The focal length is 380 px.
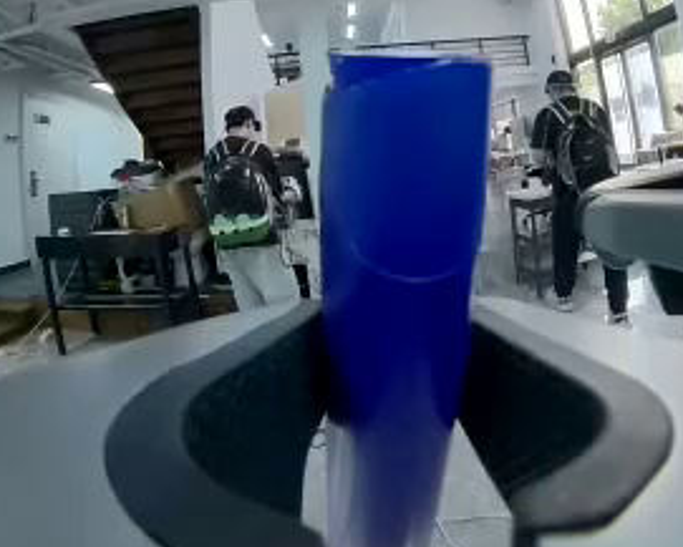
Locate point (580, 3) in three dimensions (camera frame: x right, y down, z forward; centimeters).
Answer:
(442.6, -458.8, 485.3)

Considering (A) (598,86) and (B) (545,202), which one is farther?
(A) (598,86)

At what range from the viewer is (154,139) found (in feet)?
13.760

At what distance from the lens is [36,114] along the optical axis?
3.537 meters

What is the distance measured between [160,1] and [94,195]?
1.605 meters

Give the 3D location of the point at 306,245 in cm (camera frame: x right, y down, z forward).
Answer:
(-19.8, -14.9, 217.7)

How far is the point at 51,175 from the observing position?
397.3 cm

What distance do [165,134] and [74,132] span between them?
1349 mm

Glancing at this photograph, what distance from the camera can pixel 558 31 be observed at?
543.3 centimetres

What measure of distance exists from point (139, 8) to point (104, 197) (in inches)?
60.18

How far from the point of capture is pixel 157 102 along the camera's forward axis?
3582mm

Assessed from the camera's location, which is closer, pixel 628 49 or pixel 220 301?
pixel 220 301

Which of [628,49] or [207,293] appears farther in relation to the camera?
[628,49]

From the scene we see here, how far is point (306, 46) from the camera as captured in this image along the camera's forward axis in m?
2.356

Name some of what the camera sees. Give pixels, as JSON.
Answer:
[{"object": "bottle", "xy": [404, 243]}]

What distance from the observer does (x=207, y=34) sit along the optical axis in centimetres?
253.5

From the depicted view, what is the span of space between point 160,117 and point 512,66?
6230 mm

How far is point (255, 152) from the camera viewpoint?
1797 mm
